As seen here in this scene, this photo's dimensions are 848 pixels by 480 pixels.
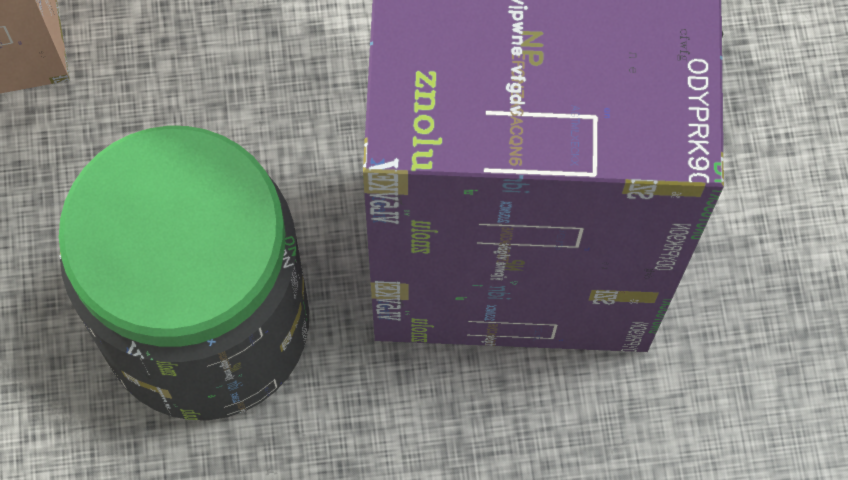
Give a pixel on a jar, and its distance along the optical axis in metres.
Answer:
[186,271], 0.548 metres

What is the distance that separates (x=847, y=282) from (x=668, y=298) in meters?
0.103

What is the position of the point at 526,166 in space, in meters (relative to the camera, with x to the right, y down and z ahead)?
(0.028, -0.020, 0.490)

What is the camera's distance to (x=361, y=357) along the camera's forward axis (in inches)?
25.49

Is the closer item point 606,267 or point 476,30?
point 476,30

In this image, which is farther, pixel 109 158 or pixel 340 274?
pixel 340 274

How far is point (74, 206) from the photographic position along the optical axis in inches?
21.84

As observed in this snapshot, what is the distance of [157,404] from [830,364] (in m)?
0.237

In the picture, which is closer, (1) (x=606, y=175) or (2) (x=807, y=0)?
(1) (x=606, y=175)

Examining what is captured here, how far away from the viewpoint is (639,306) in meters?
0.596

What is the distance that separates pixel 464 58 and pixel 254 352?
134mm

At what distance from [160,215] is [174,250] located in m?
0.012

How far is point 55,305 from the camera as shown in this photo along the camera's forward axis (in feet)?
2.142

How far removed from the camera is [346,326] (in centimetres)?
65.1

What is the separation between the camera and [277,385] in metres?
0.633

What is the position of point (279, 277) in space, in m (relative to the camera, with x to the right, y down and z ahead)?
(-0.045, 0.012, 0.566)

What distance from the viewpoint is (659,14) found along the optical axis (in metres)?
0.505

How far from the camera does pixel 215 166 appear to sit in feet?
1.835
